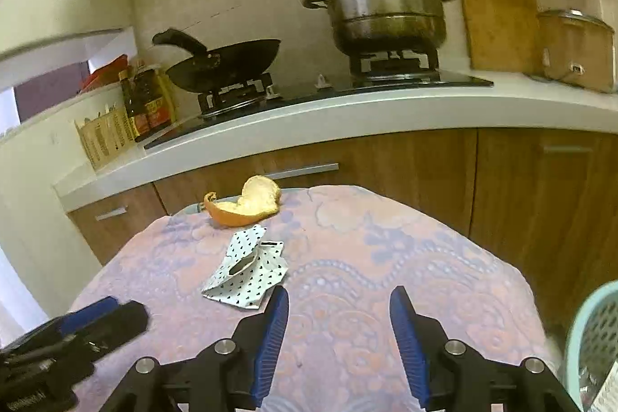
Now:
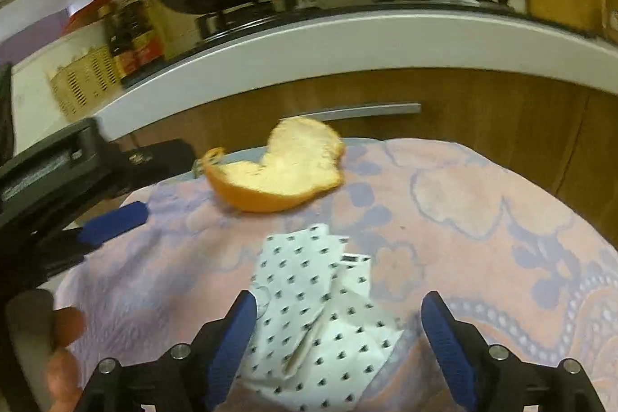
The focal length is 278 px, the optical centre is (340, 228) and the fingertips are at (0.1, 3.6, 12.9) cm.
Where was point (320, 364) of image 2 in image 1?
[250, 285]
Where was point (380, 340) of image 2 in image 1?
[278, 272]
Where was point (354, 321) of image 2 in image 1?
[268, 267]
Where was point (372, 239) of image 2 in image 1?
[287, 236]
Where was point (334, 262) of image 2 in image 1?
[263, 242]
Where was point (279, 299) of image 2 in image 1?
[234, 257]
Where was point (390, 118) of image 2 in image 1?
[322, 174]
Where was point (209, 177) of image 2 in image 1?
[207, 207]
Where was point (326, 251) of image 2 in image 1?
[257, 234]
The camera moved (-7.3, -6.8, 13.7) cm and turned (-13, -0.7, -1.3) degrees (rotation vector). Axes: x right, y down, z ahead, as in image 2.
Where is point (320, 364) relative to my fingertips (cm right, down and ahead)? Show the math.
Same point in image 1: (250, 285)
Lens distortion: noticeable, but triangulation still works here
With the camera's turn undone = (250, 285) rotated by (13, 0.7, 1.3) degrees = (255, 219)
Parallax in y = 219 - 364 = -145 px
Pixels from centre = 219 - 228 = -9 px
Depth = (focal length * move down - pixels from centre * move ahead) / parallax = (278 * (-6.8) - (-9) * 13.7) / (-145) = (-1890.4 - (-123.3)) / (-145) = -1767.1 / (-145) = 12.2 cm
Right of the camera ≈ -1.0 cm
Down from the camera ≈ 6.5 cm
From the fingertips = (right, down, depth) - fingertips = (-1.0, 6.5, 12.2) - (0.1, 3.6, 12.9) = (-1.1, 2.9, -0.7) cm
Is that point where the fingertips would close? no
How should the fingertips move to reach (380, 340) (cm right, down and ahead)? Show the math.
Same point in image 1: (278, 272)
Lens distortion: small
With the camera's turn undone = (278, 272) rotated by (13, 0.7, 1.3) degrees = (282, 207)
Parallax in y = 207 - 340 = -133 px
Pixels from centre = 207 - 228 = -21 px
Depth = (focal length * move down - pixels from centre * move ahead) / parallax = (278 * (-6.8) - (-21) * 13.7) / (-133) = (-1890.4 - (-287.7)) / (-133) = -1602.7 / (-133) = 12.1 cm
Right of the camera ≈ 1.8 cm
Down from the camera ≈ 5.1 cm
From the fingertips = (right, down, depth) - fingertips = (1.8, 5.1, 12.1) - (0.1, 3.6, 12.9) = (1.7, 1.5, -0.8) cm
Is that point where the fingertips would close? maybe
